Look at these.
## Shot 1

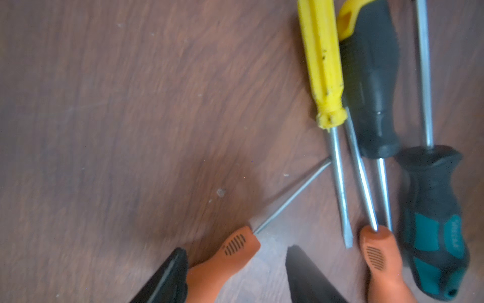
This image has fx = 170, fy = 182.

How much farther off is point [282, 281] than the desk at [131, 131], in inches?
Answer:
1.3 inches
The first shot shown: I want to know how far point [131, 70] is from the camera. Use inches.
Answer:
3.6 inches
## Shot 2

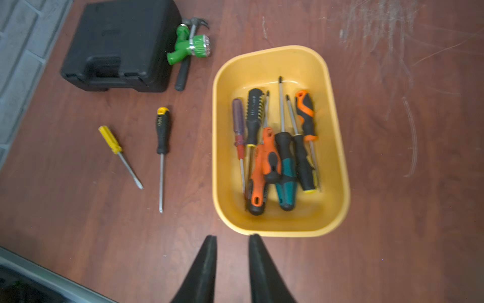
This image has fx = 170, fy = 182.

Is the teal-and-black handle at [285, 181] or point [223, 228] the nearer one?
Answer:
the teal-and-black handle at [285, 181]
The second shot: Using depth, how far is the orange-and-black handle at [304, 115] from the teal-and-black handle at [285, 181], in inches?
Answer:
4.1 inches
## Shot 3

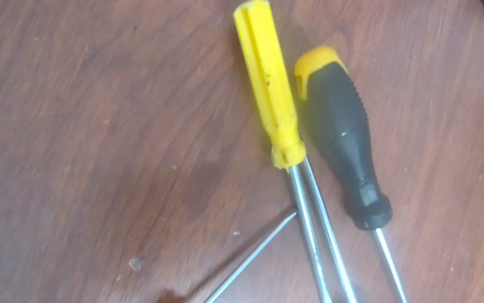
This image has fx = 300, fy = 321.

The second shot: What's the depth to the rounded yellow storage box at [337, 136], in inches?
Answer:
8.2 inches
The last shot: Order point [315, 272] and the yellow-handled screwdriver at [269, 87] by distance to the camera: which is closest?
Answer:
the yellow-handled screwdriver at [269, 87]
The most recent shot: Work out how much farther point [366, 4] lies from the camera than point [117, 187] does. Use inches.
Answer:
1.5 inches
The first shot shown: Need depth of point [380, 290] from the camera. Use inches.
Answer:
5.0 inches
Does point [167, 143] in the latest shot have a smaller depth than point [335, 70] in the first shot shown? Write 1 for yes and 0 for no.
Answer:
0
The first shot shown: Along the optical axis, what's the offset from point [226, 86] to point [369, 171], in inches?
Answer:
1.1 inches
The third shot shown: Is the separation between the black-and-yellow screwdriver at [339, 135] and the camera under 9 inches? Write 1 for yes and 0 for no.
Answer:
1
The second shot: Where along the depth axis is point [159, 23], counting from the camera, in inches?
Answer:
13.3 inches
